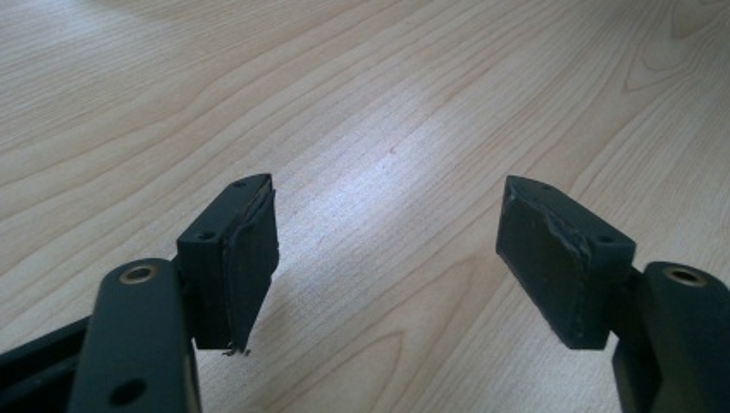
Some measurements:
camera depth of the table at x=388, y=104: 17 centimetres.
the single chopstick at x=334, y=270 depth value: No single chopstick visible.
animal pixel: Not in frame.
